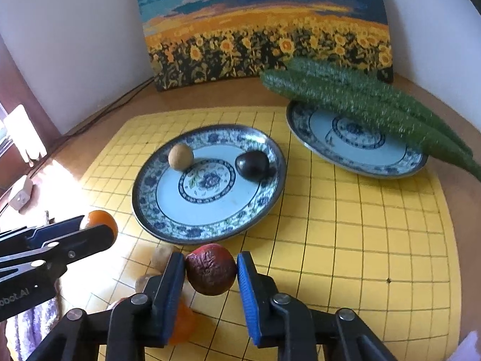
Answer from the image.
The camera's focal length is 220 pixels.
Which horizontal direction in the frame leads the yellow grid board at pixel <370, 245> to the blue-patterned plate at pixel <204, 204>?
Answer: left
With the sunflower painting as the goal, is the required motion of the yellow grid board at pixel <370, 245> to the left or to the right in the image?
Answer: left
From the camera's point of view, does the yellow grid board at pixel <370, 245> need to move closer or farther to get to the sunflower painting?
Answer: farther
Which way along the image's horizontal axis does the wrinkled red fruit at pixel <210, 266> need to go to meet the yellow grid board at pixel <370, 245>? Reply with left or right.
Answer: right
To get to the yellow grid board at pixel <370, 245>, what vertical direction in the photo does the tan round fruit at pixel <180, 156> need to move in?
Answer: down
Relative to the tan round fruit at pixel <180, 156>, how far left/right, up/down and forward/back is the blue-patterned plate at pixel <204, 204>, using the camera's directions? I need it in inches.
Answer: 1.0 right, 1.9 down and 0.7 back
